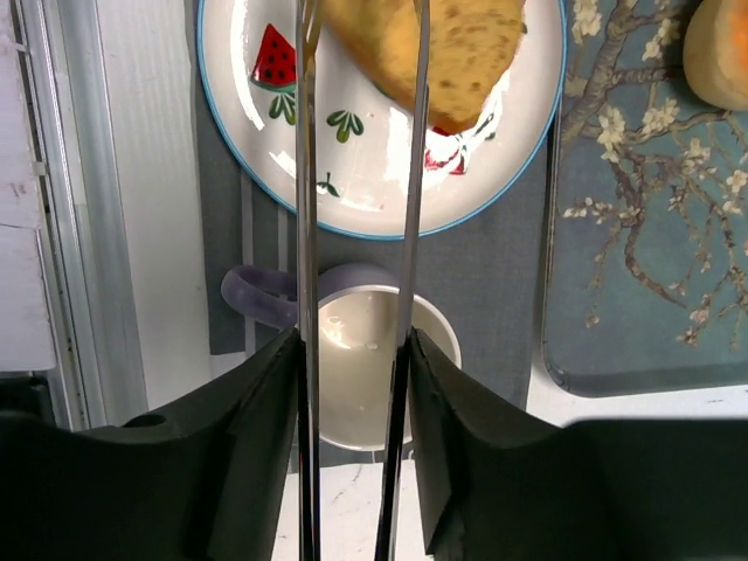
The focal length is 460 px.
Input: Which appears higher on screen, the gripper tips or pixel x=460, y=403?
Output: In the photo, the gripper tips appear higher than pixel x=460, y=403.
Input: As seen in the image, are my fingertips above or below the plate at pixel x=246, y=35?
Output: In the image, the fingertips are below the plate at pixel x=246, y=35.
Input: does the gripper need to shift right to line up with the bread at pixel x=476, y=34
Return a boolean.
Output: True
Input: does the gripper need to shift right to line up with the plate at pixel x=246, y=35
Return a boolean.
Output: False
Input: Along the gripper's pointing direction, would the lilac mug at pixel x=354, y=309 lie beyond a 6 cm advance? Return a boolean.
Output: True
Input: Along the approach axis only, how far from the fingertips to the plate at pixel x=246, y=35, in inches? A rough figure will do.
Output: It's 7 in.
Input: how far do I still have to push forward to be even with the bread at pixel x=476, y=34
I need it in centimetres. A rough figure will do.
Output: Looks like 18 cm.
